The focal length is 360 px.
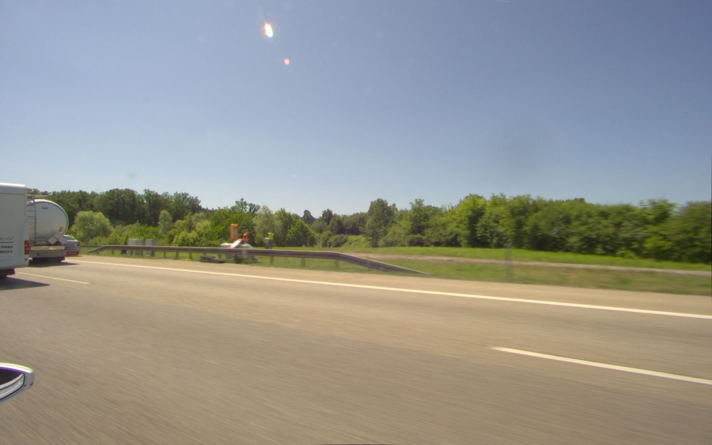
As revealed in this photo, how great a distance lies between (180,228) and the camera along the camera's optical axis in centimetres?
6901

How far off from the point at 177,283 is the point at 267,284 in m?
2.66

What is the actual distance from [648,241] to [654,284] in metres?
14.1

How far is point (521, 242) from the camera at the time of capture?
2946cm

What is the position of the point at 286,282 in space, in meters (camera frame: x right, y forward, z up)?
(-2.14, 11.10, -1.57)

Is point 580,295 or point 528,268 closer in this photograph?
point 580,295

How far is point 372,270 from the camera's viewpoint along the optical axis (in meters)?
14.2

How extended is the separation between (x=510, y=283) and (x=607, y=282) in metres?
3.42

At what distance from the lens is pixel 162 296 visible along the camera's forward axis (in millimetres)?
8521

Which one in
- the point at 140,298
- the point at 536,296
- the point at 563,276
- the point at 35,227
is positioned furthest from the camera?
the point at 563,276

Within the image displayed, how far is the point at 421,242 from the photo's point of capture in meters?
45.1

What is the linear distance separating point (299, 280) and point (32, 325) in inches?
268

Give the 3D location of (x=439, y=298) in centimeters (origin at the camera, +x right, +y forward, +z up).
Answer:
(196, 858, -156)

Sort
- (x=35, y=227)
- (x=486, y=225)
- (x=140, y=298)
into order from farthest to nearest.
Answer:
(x=486, y=225) → (x=35, y=227) → (x=140, y=298)

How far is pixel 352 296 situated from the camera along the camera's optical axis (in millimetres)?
8659

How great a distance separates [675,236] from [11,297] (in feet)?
100

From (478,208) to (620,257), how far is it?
53.8ft

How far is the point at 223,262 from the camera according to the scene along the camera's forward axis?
62.5 ft

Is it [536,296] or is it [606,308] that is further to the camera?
[536,296]

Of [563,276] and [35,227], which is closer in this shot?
[35,227]

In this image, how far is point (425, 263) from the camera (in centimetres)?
1841

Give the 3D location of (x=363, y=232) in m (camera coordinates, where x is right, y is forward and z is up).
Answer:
(1.27, 69.43, -0.57)

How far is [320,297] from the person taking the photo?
27.8 feet
